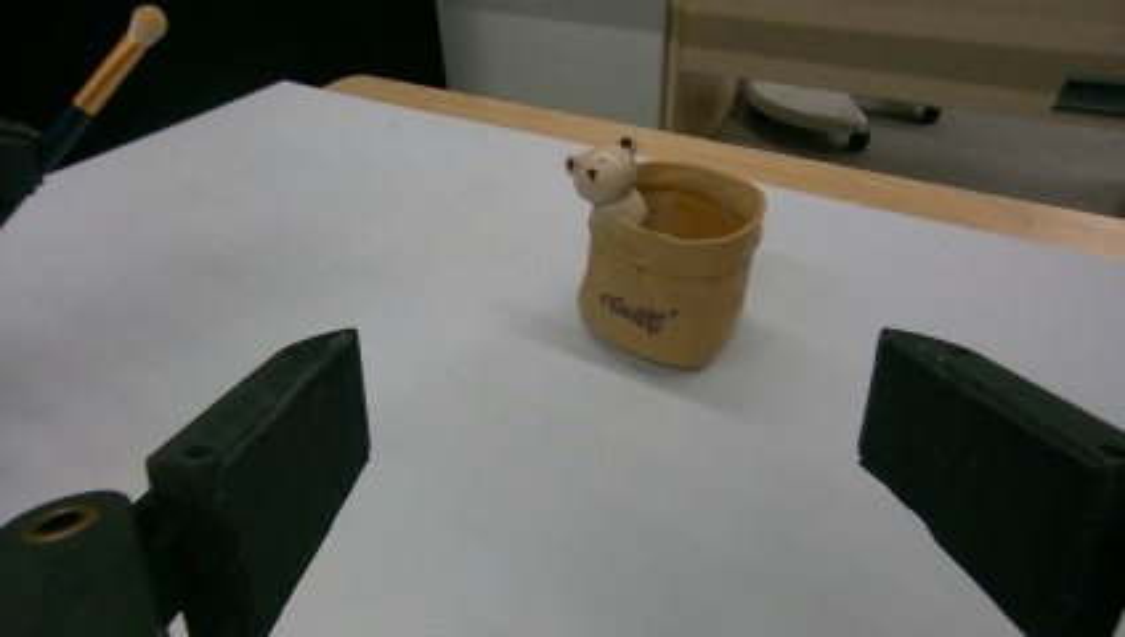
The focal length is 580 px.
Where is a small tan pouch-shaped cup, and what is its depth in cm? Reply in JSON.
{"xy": [672, 272], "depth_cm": 24.3}
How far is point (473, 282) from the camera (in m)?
0.345
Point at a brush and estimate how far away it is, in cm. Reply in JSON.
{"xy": [112, 62], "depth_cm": 21.8}
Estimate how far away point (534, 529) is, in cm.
22.3
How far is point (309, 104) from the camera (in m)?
0.586
